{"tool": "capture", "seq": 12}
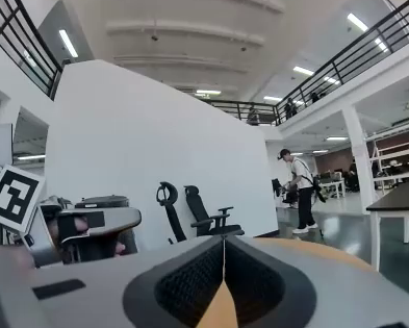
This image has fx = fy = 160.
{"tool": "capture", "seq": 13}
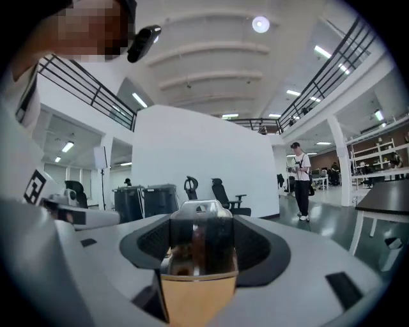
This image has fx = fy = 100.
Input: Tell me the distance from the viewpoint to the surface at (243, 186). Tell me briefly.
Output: Estimated at 7.1 feet.
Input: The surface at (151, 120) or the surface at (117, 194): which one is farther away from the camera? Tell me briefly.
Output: Probably the surface at (151, 120).
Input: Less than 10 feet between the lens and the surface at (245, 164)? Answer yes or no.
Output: yes
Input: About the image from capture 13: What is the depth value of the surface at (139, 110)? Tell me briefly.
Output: Close to 9.2 feet.
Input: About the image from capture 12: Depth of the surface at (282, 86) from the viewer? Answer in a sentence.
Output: The depth is 20.8 feet.
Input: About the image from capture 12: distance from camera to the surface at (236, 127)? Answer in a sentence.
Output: I'd estimate 9.7 feet.
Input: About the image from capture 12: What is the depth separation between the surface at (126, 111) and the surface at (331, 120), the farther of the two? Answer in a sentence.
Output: I'd say 3.4 feet.
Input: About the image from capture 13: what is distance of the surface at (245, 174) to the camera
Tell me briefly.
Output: Maybe 7.2 feet.
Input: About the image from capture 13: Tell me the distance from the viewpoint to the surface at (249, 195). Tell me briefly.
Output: About 6.9 feet from the camera.
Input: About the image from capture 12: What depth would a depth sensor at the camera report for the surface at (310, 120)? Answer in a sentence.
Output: I'd estimate 11.9 feet.
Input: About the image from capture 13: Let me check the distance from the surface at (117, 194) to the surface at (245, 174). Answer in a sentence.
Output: It comes to 9.5 feet.
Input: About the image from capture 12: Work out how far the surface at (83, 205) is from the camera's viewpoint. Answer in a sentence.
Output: The depth is 4.9 feet.
